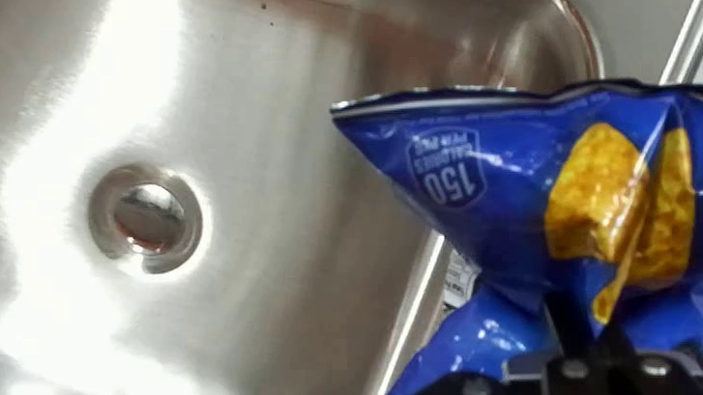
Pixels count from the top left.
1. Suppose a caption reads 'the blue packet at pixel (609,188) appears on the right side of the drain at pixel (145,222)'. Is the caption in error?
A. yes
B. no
B
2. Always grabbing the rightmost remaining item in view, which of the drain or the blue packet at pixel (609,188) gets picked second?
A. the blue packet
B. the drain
B
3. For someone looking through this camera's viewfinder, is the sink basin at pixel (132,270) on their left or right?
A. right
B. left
B
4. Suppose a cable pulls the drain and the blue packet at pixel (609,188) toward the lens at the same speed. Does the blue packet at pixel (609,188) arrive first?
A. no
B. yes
B
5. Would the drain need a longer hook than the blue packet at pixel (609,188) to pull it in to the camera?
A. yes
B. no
A
